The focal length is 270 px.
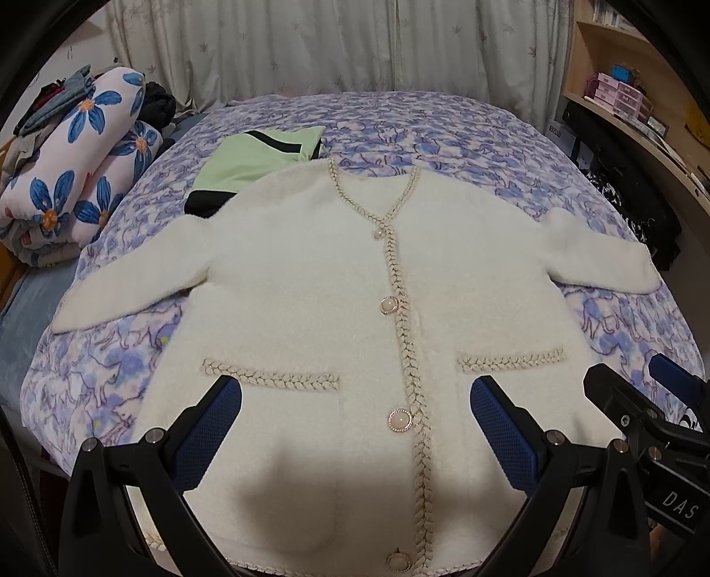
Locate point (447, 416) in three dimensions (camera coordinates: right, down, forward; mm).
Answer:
(85, 104, 221)

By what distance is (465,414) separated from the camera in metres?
0.22

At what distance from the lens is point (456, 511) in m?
0.16

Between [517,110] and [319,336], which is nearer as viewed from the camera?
[319,336]

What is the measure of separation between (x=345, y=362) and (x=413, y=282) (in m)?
0.14

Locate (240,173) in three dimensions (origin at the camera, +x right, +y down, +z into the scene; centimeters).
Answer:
(-23.4, -26.5, 48.9)

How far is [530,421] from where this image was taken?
70 millimetres

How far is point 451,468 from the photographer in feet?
0.62

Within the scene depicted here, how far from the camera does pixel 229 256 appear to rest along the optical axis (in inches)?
14.32

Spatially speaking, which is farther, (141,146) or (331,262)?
(141,146)

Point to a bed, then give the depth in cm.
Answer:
(444, 129), 67.5 cm

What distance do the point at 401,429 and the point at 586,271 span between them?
42.1 cm

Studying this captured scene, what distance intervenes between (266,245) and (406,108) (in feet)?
2.65

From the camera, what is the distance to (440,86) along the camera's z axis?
1.02 m

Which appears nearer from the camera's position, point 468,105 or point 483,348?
point 483,348

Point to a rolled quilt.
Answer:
(84, 178)

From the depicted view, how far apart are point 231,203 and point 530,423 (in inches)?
20.25

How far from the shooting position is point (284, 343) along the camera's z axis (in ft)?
0.93

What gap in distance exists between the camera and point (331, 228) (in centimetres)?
40.0
